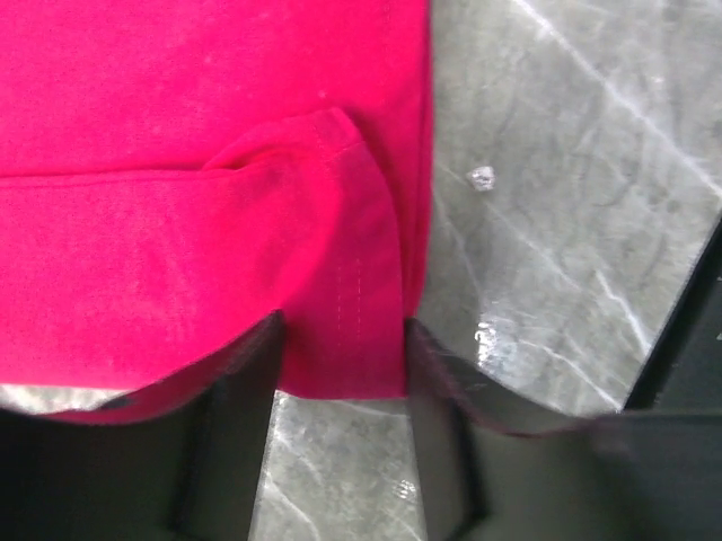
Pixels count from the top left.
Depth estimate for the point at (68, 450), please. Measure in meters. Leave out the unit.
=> 0.036
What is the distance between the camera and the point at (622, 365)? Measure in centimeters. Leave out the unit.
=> 14.6
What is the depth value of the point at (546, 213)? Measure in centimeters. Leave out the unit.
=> 14.3
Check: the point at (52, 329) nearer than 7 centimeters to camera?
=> no
